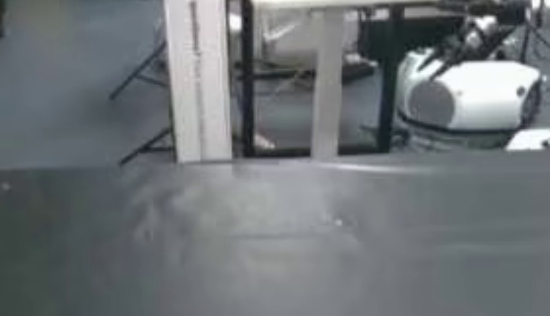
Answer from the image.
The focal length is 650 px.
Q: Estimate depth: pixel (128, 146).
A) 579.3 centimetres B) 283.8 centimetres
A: B
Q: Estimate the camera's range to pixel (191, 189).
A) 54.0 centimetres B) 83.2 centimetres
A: A
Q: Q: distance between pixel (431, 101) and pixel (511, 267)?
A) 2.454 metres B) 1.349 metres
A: A
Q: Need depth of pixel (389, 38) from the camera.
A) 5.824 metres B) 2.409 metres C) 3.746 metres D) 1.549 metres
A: B
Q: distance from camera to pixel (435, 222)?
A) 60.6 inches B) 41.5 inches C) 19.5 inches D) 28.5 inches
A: C
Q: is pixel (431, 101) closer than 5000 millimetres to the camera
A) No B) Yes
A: B
